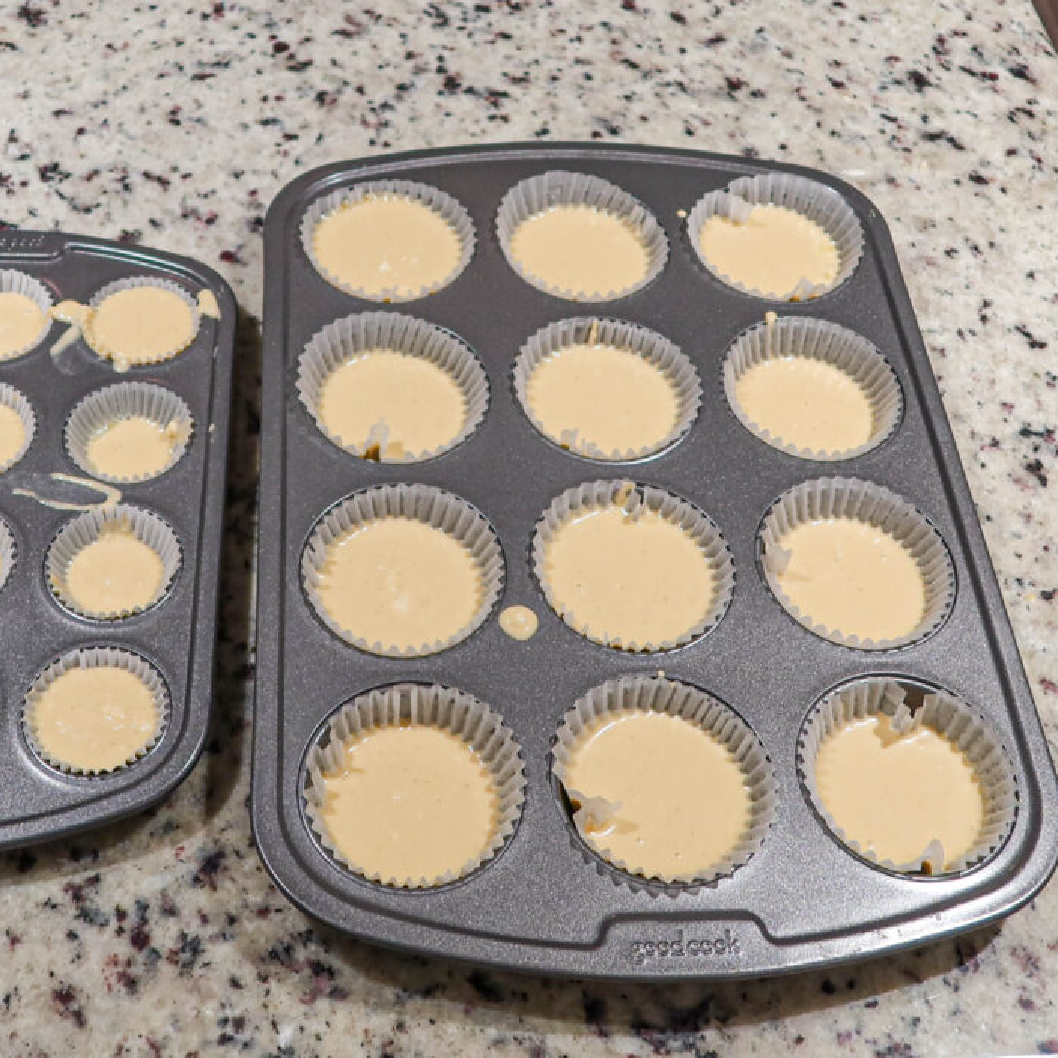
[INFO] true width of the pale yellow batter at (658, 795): 0.058 meters.
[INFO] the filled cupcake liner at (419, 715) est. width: 0.067 meters.
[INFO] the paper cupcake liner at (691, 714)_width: 0.072 meters.
